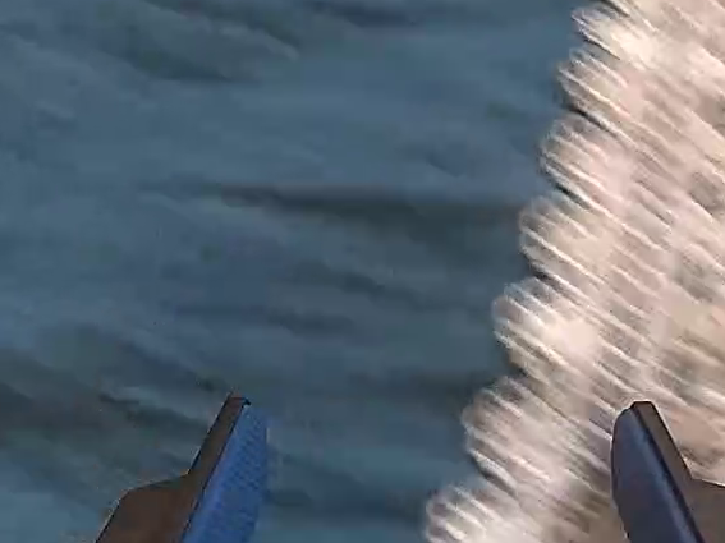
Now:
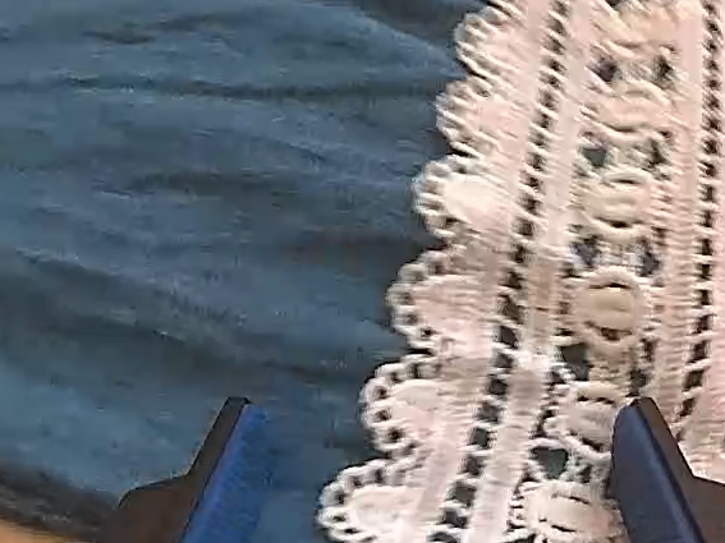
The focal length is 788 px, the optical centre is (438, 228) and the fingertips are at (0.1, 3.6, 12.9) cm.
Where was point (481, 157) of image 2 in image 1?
[565, 282]
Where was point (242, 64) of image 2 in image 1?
[320, 176]
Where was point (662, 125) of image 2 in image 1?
out of view
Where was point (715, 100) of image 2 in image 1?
out of view
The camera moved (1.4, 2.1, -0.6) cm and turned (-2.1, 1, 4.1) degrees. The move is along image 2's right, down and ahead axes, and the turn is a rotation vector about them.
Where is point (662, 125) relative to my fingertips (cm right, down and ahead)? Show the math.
In image 1: out of view, so can't triangulate
Estimated depth ≈ 13.7 cm
Right of the camera = (x − centre x) × depth ÷ focal length = (662 − 438) × 13.7 ÷ 788 = 3.9 cm
Down from the camera = (y − centre y) × depth ÷ focal length = (125 − 228) × 13.7 ÷ 788 = -1.8 cm
Offset = (right, down, depth) − fingertips = (3.9, -1.8, 13.7) − (0.1, 3.6, 12.9) = (3.8, -5.4, 0.8) cm
Would closing now pinch that exact spot? no
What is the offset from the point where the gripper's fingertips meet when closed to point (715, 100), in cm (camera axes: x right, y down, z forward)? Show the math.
In image 1: out of view, so can't triangulate
Estimated depth ≈ 13.9 cm
Right of the camera ≈ 5.2 cm
Down from the camera ≈ -2.4 cm
Offset = (right, down, depth) − fingertips = (5.2, -2.4, 13.9) − (0.1, 3.6, 12.9) = (5.1, -6.0, 1.0) cm
Would closing now pinch that exact spot? no
